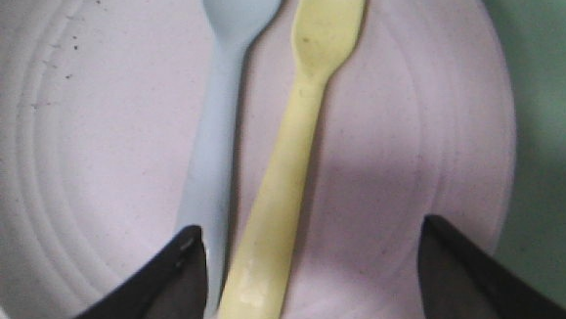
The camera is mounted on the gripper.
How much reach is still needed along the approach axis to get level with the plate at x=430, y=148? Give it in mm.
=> 69 mm
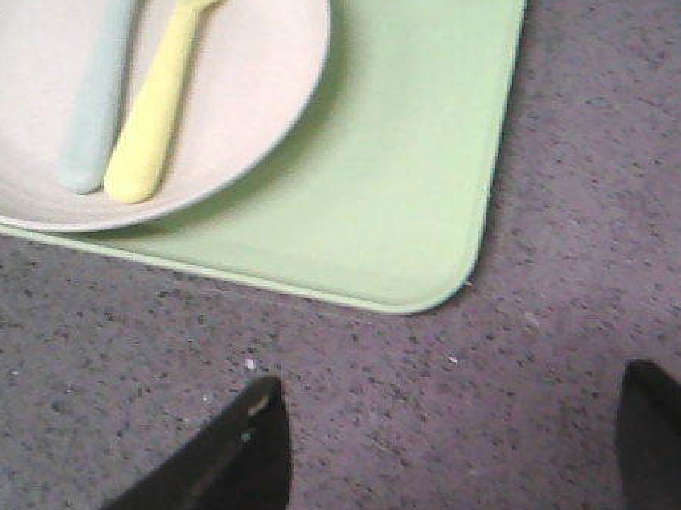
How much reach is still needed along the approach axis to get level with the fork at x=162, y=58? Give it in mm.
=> 254 mm
